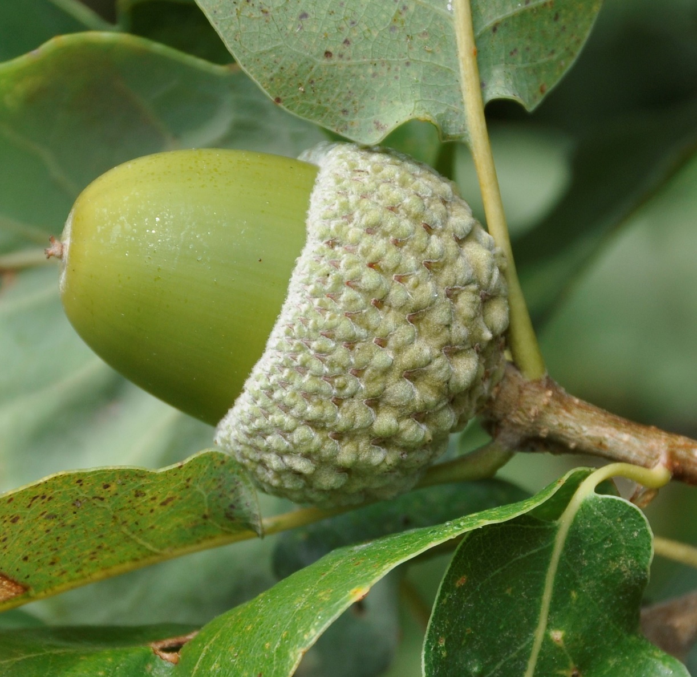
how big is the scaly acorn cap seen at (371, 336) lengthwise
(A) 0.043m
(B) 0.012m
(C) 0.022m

(C)

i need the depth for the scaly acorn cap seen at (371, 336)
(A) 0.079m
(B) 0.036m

(A)

